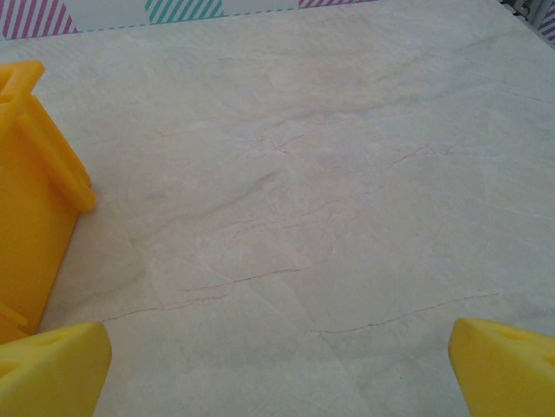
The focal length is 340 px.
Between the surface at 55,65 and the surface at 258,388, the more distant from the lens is the surface at 55,65.
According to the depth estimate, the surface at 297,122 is 0.246 m from the camera.
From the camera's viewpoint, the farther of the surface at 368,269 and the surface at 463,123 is the surface at 463,123.
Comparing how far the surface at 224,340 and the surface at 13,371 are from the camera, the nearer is the surface at 13,371.
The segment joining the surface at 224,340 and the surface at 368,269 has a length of 0.077 m.
